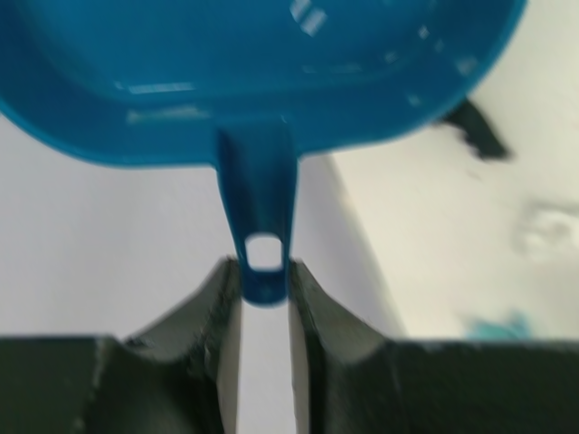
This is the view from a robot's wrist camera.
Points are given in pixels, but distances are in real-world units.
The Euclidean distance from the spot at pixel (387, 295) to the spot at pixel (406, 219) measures 12 cm.
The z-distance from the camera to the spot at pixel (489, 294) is 46 cm.
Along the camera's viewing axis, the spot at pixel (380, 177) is 50 cm out.
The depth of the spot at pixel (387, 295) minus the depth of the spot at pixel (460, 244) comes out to 9 cm.
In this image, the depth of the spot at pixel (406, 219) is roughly 50 cm.
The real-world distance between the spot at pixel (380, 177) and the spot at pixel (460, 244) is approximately 12 cm.
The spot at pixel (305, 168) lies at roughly 56 cm from the camera.
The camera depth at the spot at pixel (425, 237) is 49 cm.
